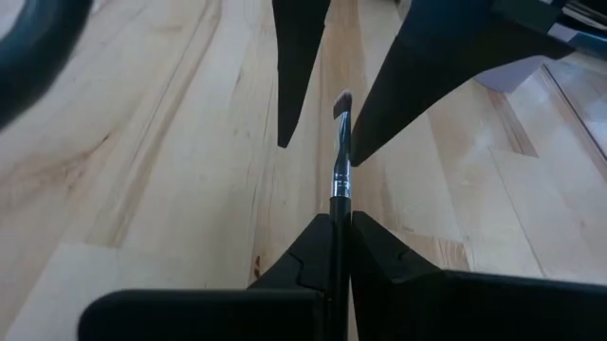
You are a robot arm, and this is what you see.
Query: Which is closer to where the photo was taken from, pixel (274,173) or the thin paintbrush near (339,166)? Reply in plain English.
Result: In this photo, of pixel (274,173) and the thin paintbrush near (339,166), the one closer to the camera is the thin paintbrush near (339,166).
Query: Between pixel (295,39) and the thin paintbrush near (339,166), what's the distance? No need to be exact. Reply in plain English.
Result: The estimated distance from the thin paintbrush near (339,166) to pixel (295,39) is 50 mm.
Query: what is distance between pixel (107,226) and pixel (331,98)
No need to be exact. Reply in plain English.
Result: The vector from pixel (107,226) to pixel (331,98) has a length of 142 mm.
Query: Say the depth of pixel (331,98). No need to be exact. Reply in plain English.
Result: Relative to the camera, pixel (331,98) sits at a depth of 200 mm.
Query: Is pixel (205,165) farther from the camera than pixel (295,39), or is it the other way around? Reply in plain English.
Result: Between pixel (205,165) and pixel (295,39), the greater distance from the camera belongs to pixel (205,165).
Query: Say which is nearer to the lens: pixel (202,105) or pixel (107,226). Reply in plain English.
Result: Of pixel (202,105) and pixel (107,226), the shallower in depth is pixel (107,226).
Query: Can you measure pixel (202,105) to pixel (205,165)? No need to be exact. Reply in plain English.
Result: Pixel (202,105) and pixel (205,165) are 41 mm apart.
